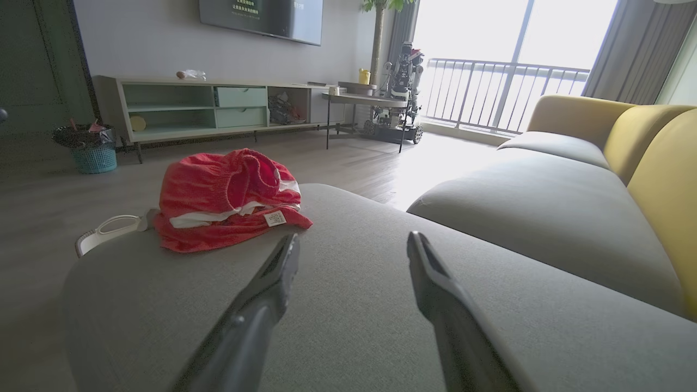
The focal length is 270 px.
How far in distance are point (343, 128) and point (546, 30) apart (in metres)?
2.615

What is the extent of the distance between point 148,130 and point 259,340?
2278 millimetres

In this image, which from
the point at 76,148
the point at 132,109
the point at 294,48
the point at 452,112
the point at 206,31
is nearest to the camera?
the point at 76,148

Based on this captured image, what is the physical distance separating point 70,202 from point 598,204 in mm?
2046

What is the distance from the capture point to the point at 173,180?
1.237ft

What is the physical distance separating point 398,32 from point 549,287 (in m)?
4.391

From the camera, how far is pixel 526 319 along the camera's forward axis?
0.285m

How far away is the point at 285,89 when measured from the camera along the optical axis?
2743 millimetres

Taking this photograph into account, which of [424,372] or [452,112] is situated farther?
[452,112]

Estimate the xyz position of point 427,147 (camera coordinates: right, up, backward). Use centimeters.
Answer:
(87.8, 78.7, -299.7)

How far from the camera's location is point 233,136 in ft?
8.446

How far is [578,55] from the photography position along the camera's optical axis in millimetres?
2891

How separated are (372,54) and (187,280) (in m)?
3.726

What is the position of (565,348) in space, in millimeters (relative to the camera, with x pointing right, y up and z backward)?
(211, -127, -254)

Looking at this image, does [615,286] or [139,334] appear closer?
[139,334]

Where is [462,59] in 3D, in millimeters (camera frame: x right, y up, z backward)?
(1556, 2179, -3632)

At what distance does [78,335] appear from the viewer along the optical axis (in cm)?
26.9

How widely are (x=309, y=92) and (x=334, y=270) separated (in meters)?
2.622

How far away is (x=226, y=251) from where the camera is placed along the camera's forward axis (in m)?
0.367

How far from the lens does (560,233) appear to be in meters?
0.555

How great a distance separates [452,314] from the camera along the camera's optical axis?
7.2 cm

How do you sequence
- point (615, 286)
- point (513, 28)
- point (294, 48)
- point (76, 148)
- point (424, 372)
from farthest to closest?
point (513, 28) → point (294, 48) → point (76, 148) → point (615, 286) → point (424, 372)

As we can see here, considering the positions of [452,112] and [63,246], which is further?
[452,112]
